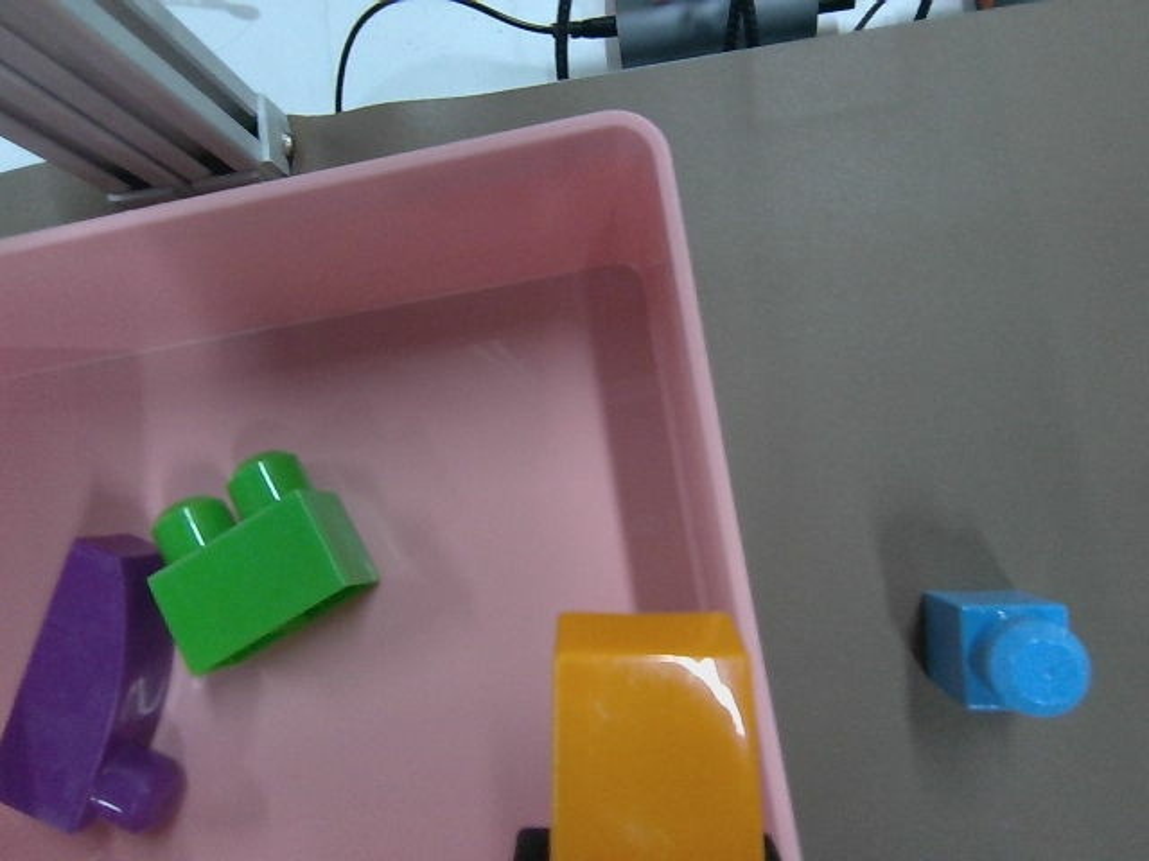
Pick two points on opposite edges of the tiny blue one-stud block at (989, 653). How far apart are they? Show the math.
True size ≈ 5.4 cm
Edge pixels: (918, 653), (1088, 653)
Apparent size = 1088 − 918 = 170 px
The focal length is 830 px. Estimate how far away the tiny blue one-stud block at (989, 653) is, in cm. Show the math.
Depth = focal length × true size ÷ apparent size = 830 × 5.4 ÷ 170 = 26.4 cm
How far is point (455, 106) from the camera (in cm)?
32.1
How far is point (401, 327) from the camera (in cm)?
31.6
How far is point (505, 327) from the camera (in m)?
0.311
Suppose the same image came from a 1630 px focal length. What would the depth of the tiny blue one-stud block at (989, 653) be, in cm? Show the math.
Depth = focal length × true size ÷ apparent size = 1630 × 5.4 ÷ 170 = 51.8 cm
